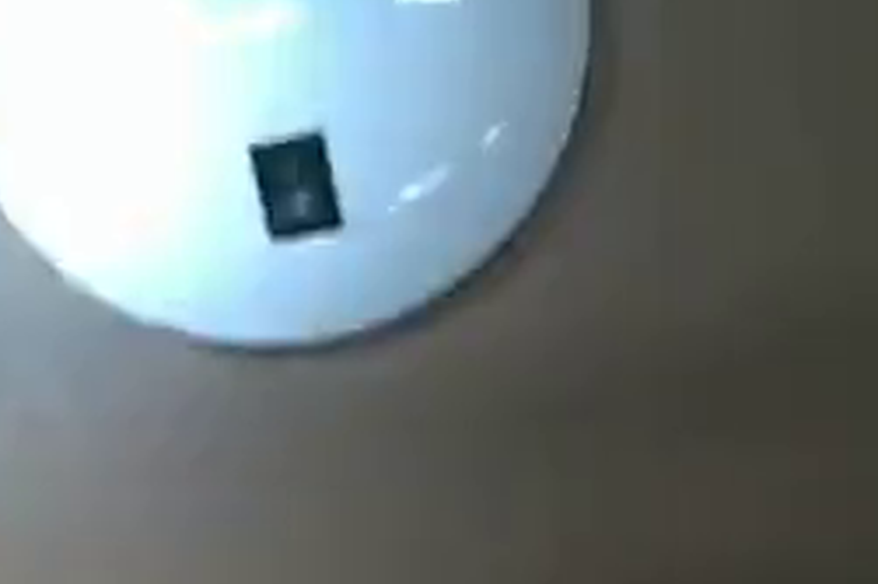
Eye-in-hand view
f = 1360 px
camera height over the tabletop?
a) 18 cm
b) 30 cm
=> b)
